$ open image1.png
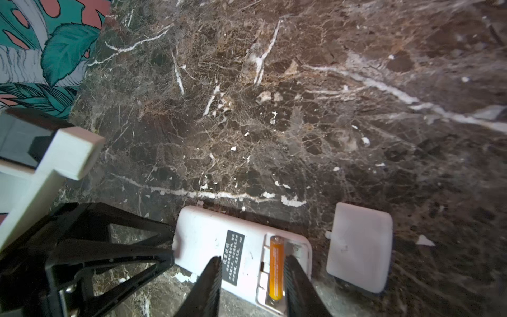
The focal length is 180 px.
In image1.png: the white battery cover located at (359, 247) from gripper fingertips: 3 in
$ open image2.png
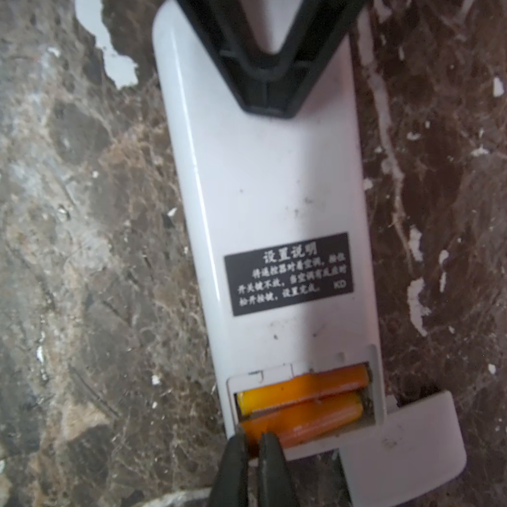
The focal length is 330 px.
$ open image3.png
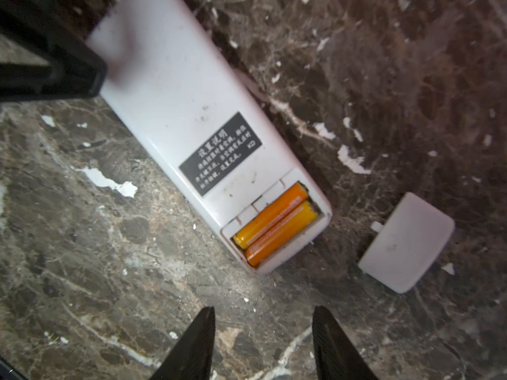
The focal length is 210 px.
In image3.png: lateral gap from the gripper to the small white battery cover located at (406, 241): Right 3 in
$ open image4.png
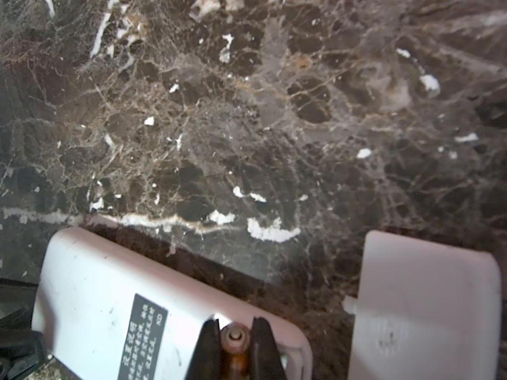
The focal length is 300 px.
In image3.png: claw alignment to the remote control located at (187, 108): Left 1 in and up 3 in
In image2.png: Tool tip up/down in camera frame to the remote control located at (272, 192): Up
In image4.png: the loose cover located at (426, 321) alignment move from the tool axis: Right 2 in and up 0 in
